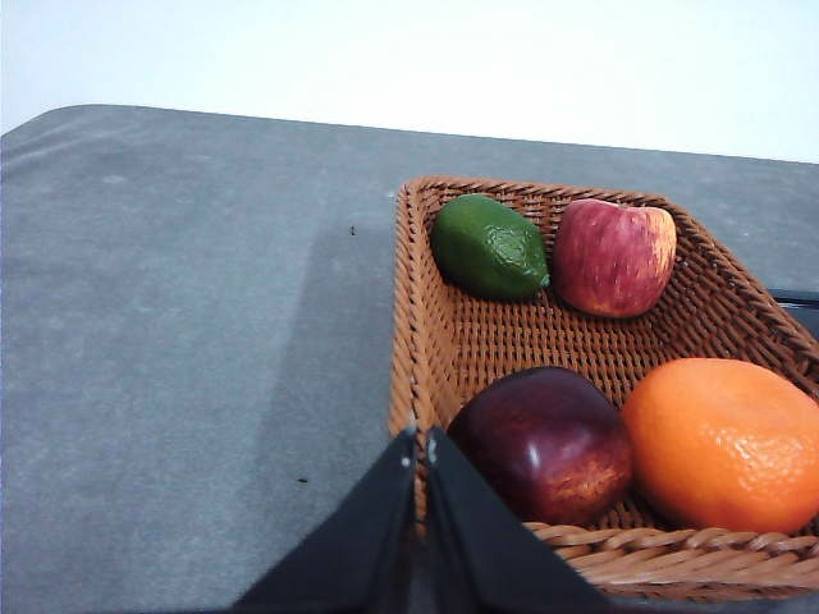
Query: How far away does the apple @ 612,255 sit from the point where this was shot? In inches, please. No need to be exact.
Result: Somewhere near 13 inches.
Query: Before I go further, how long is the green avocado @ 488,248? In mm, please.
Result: Looks like 80 millimetres.
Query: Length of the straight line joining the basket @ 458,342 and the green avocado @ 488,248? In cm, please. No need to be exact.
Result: About 6 centimetres.
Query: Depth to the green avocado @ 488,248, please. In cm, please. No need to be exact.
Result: Somewhere near 35 centimetres.
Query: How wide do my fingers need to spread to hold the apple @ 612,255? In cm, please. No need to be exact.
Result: I'd estimate 7 centimetres.
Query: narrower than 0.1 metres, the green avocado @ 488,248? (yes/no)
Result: yes
